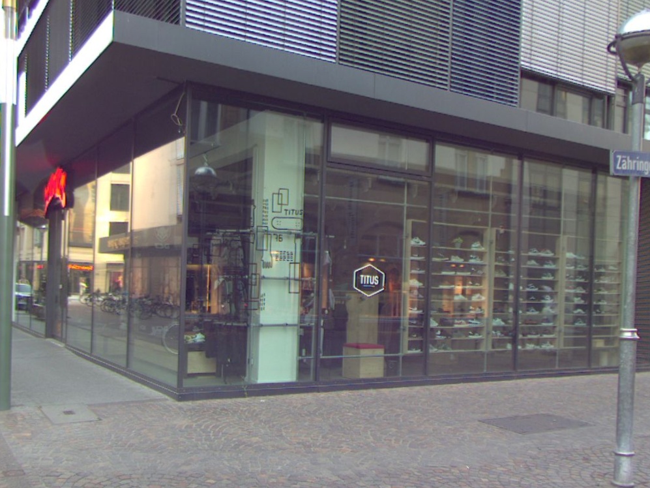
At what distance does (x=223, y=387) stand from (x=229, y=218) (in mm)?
13751

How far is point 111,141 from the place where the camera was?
11.6 meters

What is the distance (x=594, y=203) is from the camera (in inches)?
553

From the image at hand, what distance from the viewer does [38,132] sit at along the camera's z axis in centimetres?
1099

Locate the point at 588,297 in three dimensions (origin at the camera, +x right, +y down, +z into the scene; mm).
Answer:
(4884, 995, 12644)

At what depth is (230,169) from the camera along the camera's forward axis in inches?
541

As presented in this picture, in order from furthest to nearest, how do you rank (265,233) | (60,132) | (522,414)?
(60,132), (265,233), (522,414)

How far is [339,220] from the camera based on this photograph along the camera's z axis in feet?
71.5

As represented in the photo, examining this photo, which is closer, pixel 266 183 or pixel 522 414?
pixel 522 414

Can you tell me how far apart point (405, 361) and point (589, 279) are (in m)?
4.61

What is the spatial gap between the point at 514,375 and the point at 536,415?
132 inches

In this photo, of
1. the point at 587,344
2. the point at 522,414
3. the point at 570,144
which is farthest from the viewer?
the point at 587,344

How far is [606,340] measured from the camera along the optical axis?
13204mm

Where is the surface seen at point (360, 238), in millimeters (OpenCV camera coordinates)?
(989, -142, 18933)

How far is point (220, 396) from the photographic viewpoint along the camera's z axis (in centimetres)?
792

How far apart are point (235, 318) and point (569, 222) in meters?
8.50

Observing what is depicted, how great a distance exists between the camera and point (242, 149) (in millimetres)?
9803

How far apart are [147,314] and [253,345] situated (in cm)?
2120

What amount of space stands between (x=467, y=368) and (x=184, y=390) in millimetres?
4987

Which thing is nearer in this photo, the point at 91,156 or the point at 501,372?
the point at 501,372

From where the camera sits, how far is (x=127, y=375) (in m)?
9.10

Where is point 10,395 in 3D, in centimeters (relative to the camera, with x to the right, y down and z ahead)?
(-381, 175, 729)
